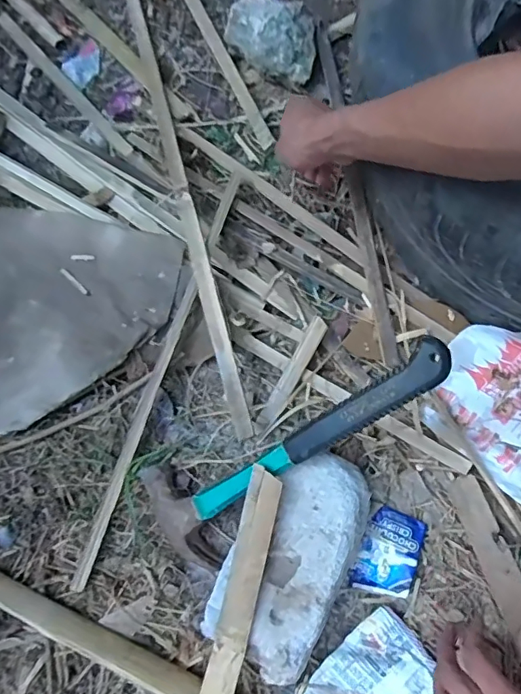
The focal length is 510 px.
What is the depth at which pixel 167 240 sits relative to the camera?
26.28 inches

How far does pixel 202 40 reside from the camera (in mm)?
749

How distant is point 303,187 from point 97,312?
29.7 centimetres

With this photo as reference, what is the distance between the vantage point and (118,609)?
1.700 feet

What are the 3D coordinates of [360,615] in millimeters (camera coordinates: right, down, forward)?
(101, 269, 481)

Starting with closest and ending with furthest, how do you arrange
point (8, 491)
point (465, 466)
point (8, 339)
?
point (465, 466), point (8, 491), point (8, 339)

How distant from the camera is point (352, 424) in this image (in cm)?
43.3

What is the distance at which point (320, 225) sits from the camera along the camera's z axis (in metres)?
0.66

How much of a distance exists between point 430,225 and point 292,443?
0.24 m

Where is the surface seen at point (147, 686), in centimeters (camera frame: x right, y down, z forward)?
(-9.9, 31.1, 46.7)

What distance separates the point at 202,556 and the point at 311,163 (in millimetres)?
408

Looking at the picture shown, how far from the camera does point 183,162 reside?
2.284ft

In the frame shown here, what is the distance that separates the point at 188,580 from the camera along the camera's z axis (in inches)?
20.74

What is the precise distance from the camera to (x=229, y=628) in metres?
0.44

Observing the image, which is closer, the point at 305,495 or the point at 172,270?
the point at 305,495

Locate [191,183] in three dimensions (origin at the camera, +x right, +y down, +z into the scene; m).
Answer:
(-0.077, -0.200, 0.689)

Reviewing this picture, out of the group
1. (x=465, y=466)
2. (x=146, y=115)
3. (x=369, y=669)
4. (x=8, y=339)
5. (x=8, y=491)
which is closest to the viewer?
(x=369, y=669)

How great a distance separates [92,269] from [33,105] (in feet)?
0.82

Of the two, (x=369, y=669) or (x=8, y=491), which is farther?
(x=8, y=491)

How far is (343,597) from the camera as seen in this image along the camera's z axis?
19.49 inches

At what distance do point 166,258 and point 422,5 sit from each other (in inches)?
14.90

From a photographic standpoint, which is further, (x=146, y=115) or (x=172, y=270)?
(x=146, y=115)

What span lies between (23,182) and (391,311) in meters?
0.48
